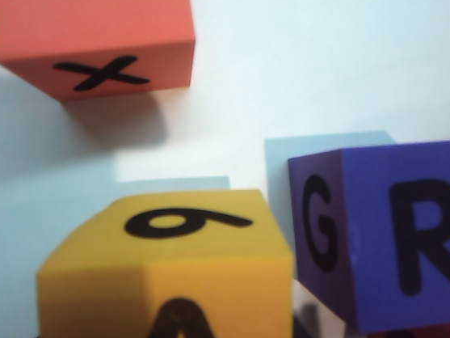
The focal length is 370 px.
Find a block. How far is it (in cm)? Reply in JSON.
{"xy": [381, 221], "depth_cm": 10.0}
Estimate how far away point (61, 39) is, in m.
0.09
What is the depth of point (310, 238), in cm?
12.8
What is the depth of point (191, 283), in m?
0.07
